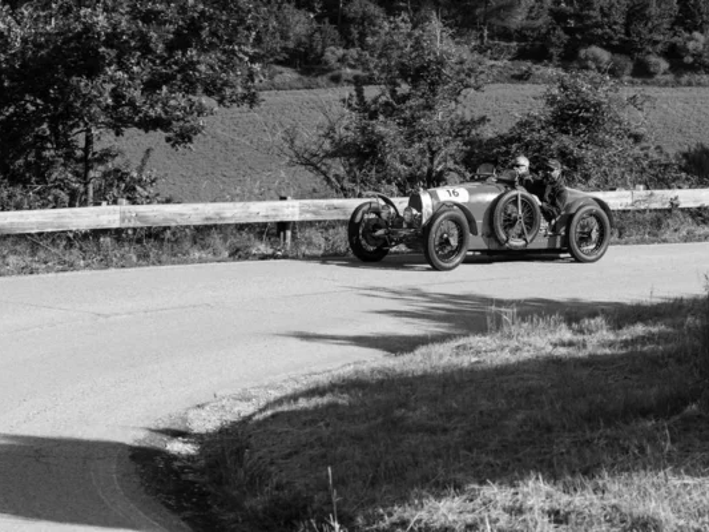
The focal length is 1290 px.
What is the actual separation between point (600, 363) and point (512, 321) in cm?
288

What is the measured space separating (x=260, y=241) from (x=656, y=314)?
26.2ft

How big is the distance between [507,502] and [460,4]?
50.4 metres

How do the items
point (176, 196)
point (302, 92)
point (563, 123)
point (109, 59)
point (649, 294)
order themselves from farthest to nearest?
1. point (302, 92)
2. point (176, 196)
3. point (563, 123)
4. point (109, 59)
5. point (649, 294)

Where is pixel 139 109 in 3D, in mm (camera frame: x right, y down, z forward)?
(-3255, -2361, 19413)

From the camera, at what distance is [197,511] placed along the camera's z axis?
24.3ft

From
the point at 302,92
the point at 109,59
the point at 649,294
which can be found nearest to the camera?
the point at 649,294

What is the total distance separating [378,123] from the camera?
22.5 meters

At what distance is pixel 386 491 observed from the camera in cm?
678

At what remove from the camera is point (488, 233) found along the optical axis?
1681 cm

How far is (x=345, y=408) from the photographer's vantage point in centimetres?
864

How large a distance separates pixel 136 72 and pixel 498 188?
5942 millimetres

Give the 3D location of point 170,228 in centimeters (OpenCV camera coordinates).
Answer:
(-261, -54, 1825)

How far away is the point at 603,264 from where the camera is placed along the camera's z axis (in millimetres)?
17670

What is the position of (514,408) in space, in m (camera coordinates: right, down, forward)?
(1.01, 0.90, 8.16)

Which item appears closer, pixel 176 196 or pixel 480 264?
pixel 480 264

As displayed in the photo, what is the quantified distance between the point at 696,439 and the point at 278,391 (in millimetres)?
3921

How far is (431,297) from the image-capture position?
14677 millimetres

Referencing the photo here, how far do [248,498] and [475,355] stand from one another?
3383 mm

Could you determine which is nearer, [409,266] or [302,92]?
[409,266]

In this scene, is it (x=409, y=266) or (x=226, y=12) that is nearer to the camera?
(x=409, y=266)

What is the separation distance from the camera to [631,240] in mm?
20966

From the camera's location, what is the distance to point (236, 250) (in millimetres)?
18105
